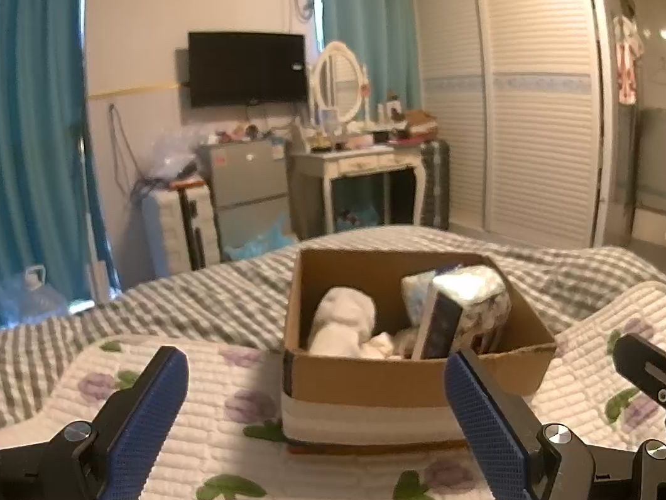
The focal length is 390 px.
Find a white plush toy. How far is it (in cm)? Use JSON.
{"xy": [345, 314], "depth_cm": 37.6}
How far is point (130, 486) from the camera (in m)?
0.072
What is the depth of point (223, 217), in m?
1.824
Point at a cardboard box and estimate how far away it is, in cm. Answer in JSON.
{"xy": [335, 402], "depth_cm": 26.3}
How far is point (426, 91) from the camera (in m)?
2.689
